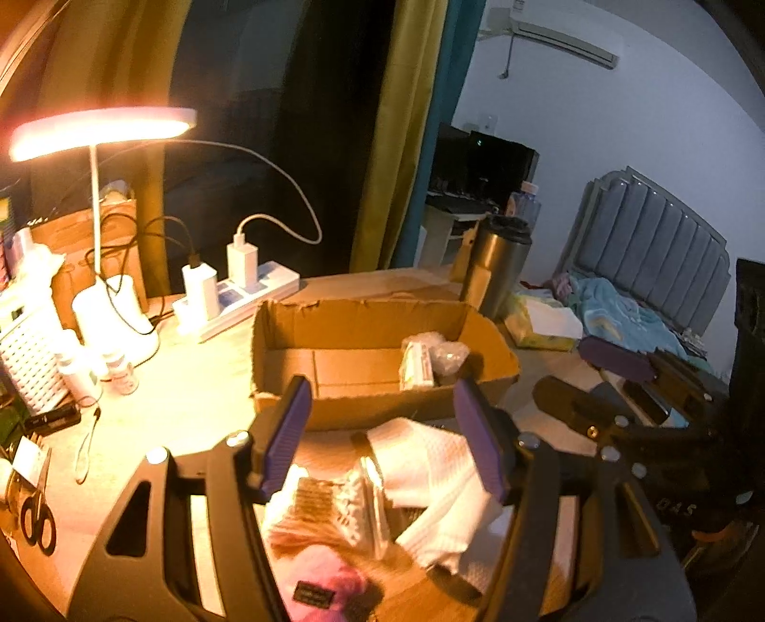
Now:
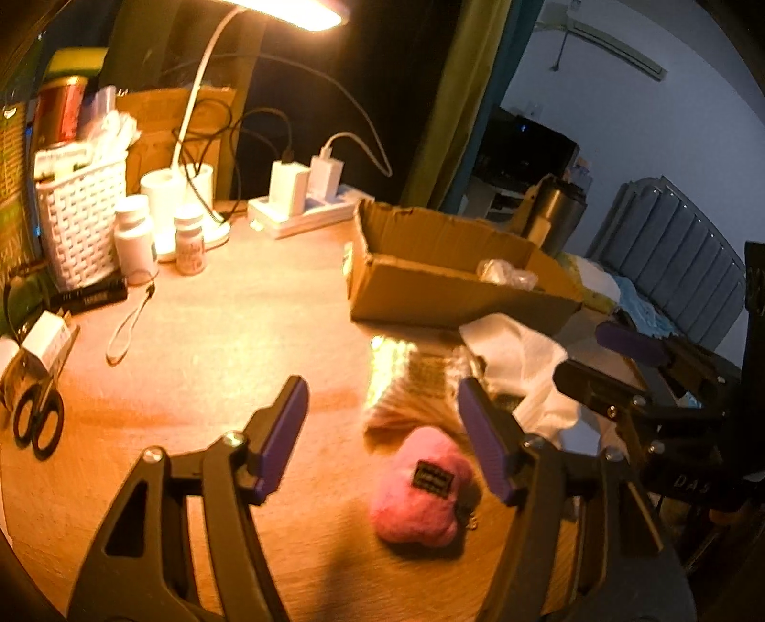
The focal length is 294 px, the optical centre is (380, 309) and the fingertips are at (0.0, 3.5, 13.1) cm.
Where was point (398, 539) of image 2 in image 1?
out of view
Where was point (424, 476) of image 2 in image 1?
[304, 592]
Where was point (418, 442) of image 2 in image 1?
[303, 562]
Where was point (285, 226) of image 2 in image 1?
[205, 330]
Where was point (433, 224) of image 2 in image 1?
[344, 311]
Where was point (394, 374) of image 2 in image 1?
[285, 502]
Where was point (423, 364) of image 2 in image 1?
[311, 491]
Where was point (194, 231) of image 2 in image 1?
[118, 361]
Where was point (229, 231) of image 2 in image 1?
[157, 341]
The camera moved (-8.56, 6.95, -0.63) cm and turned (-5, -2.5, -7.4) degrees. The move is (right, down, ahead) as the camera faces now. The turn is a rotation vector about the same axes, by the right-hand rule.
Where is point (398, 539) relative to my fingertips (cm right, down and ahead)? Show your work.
Match in image 1: out of view, so can't triangulate
Depth by eye ≈ 11.7 cm
Right of the camera ≈ 1.0 cm
Down from the camera ≈ 11.9 cm
Offset = (right, down, depth) - fingertips = (1.0, 11.9, 11.7) - (0.0, 3.5, 13.1) = (1.0, 8.4, -1.4) cm
Is that point where the fingertips would close? no
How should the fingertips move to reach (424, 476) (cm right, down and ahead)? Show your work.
Match in image 1: (304, 592)
Lens distortion: too large to triangulate
Depth by eye ≈ 13.3 cm
Right of the camera ≈ 2.3 cm
Down from the camera ≈ 8.6 cm
Offset = (right, down, depth) - fingertips = (2.3, 8.6, 13.3) - (0.0, 3.5, 13.1) = (2.3, 5.1, 0.2) cm
Is that point where the fingertips would close? no
